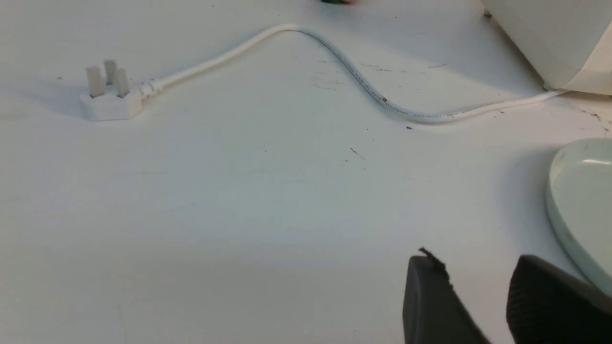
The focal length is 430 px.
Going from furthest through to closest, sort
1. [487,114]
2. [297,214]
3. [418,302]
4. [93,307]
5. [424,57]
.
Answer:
[424,57], [487,114], [297,214], [93,307], [418,302]

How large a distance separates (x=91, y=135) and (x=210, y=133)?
0.257 ft

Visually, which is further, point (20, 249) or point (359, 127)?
point (359, 127)

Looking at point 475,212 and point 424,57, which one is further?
point 424,57

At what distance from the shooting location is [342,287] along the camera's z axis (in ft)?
0.785

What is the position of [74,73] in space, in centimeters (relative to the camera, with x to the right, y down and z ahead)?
(-18.3, -8.1, 33.9)

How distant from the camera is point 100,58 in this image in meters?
0.360

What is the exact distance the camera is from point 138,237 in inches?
9.53

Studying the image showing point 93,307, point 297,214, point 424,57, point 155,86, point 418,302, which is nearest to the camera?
point 418,302

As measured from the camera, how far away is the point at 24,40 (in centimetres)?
36.0

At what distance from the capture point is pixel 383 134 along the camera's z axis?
0.344m

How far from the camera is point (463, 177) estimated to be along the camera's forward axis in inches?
12.67

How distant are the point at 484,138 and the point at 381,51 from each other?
5.85 inches

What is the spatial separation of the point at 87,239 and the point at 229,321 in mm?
92

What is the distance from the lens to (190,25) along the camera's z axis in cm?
42.3

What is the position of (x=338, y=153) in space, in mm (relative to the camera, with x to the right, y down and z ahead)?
(22, -18, 319)

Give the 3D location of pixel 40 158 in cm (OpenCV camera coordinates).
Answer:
(-16.8, -1.2, 27.2)

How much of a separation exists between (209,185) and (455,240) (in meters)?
0.162

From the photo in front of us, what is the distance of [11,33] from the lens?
365 mm

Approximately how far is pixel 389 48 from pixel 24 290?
15.01 inches

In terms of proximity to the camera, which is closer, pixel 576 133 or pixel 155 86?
pixel 155 86

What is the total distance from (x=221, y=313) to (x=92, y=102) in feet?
0.585

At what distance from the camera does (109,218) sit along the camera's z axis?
0.814 ft
